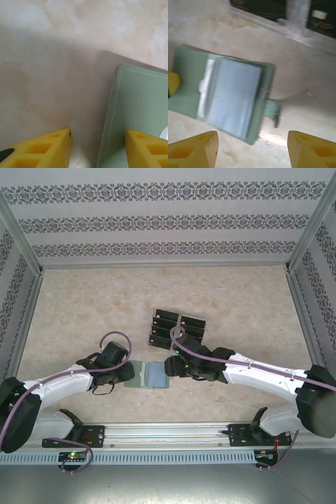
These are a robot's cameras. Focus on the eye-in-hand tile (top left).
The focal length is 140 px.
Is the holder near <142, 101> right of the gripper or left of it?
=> right
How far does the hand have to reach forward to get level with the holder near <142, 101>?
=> 0.5 in
